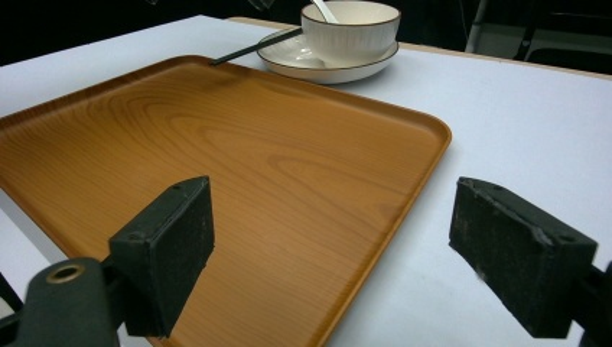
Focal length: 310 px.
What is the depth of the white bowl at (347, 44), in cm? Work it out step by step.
Real size ≈ 10.1 cm
Edge pixels: (305, 34), (396, 34)
Size in the image = 396 - 305 = 91 px
Depth = focal length * real size / size in the image = 310 * 10.1 / 91 = 34.4 cm
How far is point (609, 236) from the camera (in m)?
0.194
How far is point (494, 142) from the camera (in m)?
0.278
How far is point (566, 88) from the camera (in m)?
0.356
